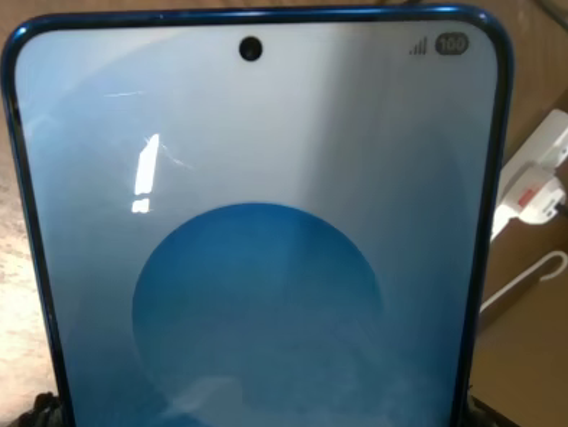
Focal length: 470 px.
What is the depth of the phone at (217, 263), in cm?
8.0
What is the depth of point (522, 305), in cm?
85.4
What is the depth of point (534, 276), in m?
0.813
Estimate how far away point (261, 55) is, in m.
0.071
